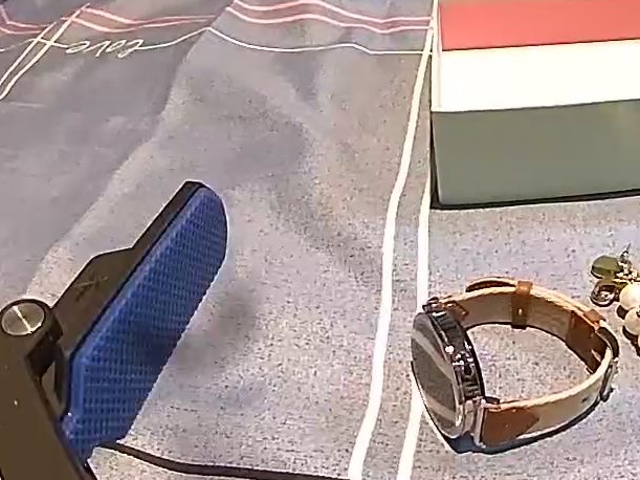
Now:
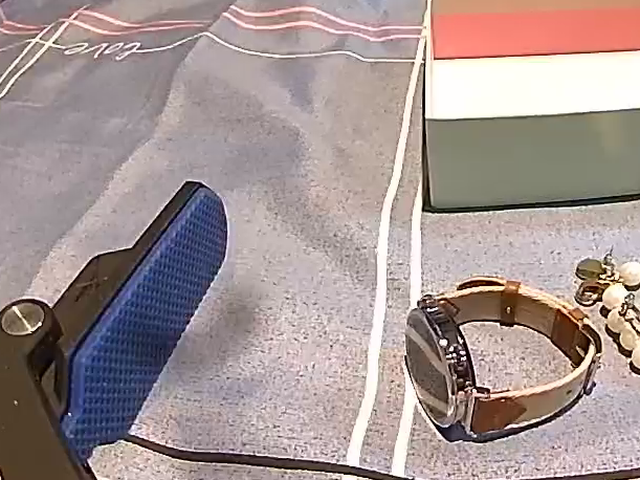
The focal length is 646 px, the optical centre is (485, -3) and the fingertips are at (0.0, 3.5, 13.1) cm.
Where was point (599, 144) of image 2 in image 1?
[614, 134]
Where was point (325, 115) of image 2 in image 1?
[330, 110]
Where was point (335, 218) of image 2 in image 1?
[339, 217]
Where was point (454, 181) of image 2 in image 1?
[463, 177]
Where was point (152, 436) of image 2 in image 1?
[148, 447]
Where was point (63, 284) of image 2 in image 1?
[61, 286]
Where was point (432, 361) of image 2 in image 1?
[439, 366]
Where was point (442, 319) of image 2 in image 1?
[449, 323]
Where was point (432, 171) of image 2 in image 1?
[440, 166]
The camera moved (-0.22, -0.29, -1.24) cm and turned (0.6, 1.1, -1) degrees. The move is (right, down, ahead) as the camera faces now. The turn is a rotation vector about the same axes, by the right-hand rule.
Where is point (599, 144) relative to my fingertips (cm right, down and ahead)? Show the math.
Same point in image 1: (614, 134)
Lens distortion: small
Without the rotation = (614, 134) rotated by (-0.6, -1.1, 1) degrees = (599, 143)
Parallax in y = 143 - 144 = -1 px, too small to triangulate
Depth by eye ≈ 26.8 cm
Right of the camera ≈ 4.9 cm
Down from the camera ≈ 6.3 cm
Offset = (right, down, depth) - fingertips = (4.9, 6.3, 26.8) - (0.0, 3.5, 13.1) = (4.9, 2.8, 13.7) cm
If I closed now, would that point be between the fingertips? no
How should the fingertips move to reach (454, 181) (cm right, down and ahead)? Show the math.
Same point in image 1: (463, 177)
Lens distortion: small
Without the rotation = (463, 177) rotated by (-0.6, -1.1, 1) degrees = (447, 184)
Parallax in x = 447 - 454 = -7 px, too small to triangulate
Depth by eye ≈ 27.0 cm
Right of the camera ≈ -1.3 cm
Down from the camera ≈ 7.9 cm
Offset = (right, down, depth) - fingertips = (-1.3, 7.9, 27.0) - (0.0, 3.5, 13.1) = (-1.3, 4.4, 13.9) cm
If I closed now, would that point be between the fingertips? no
